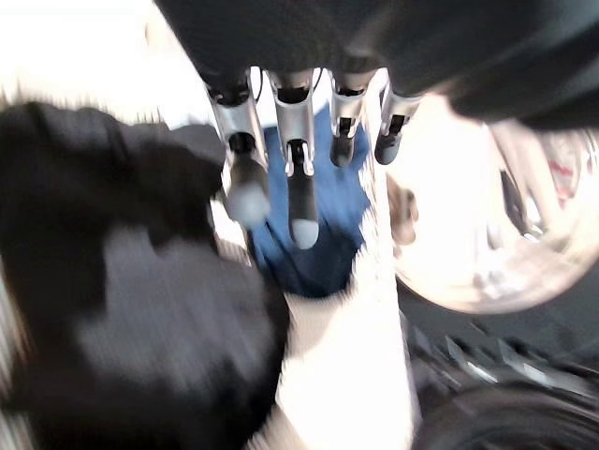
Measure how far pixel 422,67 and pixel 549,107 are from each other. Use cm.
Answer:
It comes to 2.8 cm.
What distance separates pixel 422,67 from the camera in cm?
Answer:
Somewhere near 6.1 cm.
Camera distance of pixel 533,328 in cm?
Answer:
Roughly 35.7 cm.
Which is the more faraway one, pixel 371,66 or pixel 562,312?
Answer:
The more distant is pixel 562,312.
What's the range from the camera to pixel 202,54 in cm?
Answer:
Roughly 6.0 cm from the viewpoint.
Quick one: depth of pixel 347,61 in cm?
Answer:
Roughly 6.7 cm.
